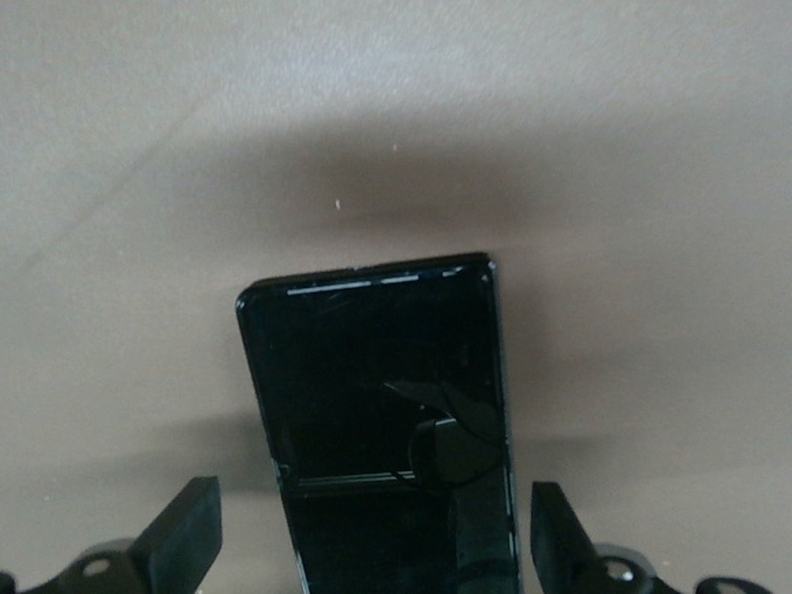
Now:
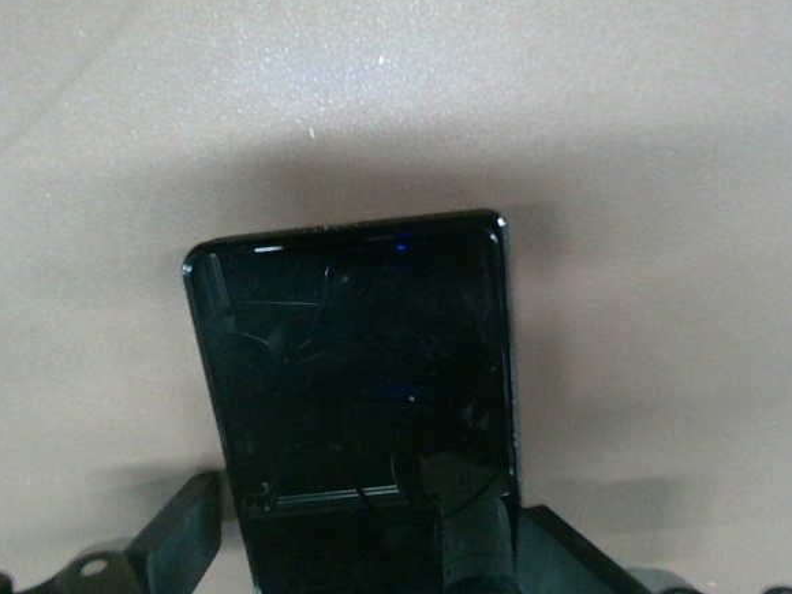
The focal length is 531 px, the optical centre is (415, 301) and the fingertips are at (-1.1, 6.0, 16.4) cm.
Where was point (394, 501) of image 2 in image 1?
[412, 486]
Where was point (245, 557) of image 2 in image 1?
[286, 526]
